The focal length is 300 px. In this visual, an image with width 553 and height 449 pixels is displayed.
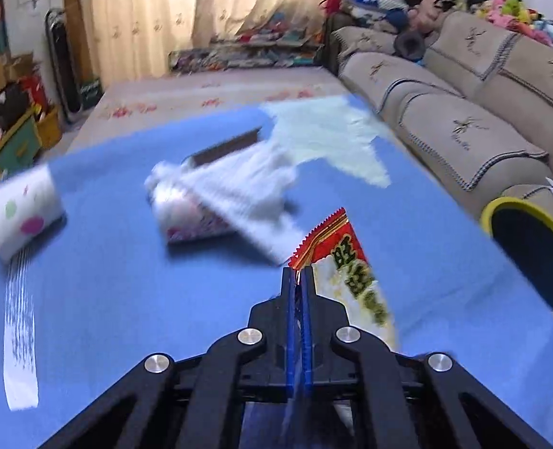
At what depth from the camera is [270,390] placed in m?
0.066

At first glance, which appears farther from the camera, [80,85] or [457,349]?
[80,85]

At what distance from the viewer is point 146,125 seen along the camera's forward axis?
1.419m

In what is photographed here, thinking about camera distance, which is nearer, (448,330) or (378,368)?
(378,368)

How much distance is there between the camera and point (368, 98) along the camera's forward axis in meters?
1.552

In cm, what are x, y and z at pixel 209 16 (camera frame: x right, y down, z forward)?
(-61.8, -180.1, 205.7)

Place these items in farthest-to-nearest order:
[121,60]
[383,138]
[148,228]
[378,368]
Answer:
[121,60] > [383,138] > [148,228] > [378,368]

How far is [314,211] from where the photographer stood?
26.3 cm

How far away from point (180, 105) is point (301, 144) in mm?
1538

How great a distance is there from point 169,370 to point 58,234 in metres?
0.243

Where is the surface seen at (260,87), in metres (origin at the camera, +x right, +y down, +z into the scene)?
(-0.111, -0.892, 1.774)

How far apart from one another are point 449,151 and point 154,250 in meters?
1.147

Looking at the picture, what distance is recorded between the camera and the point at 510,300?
0.647 ft

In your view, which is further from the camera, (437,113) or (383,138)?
(437,113)

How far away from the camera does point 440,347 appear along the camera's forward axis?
175 millimetres

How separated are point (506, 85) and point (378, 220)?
1.614 m

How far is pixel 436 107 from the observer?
3.610 feet

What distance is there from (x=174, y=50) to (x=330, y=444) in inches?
109.18

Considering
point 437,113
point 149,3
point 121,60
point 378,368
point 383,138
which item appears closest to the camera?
point 378,368

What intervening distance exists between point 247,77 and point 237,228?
2.005 meters

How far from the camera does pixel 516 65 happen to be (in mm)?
1020

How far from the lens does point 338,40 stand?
1823mm

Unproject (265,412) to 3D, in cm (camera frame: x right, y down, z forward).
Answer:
(-0.8, 11.1, 14.8)
